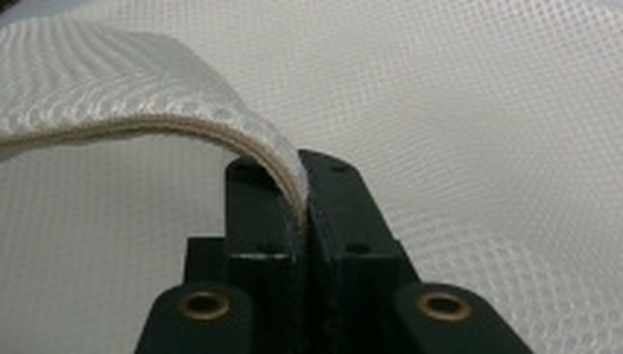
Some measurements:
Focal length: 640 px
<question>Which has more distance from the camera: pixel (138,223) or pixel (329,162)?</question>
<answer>Pixel (138,223)</answer>
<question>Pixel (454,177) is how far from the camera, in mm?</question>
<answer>229 millimetres</answer>
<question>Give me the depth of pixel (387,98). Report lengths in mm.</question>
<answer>257 millimetres</answer>
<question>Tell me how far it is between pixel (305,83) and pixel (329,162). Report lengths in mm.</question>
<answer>153 millimetres</answer>
